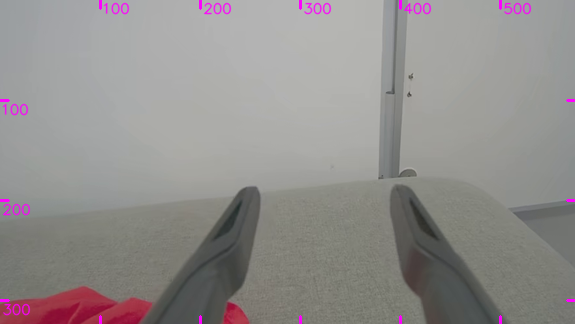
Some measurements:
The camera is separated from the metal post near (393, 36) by 63.5cm.
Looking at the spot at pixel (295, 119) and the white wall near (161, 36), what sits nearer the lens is the white wall near (161, 36).
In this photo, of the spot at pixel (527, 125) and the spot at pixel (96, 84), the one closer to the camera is the spot at pixel (96, 84).
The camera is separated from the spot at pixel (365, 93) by 63.5cm.
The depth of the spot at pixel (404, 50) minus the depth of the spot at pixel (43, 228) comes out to 16.7cm.
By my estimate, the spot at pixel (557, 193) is 89.5cm from the camera.
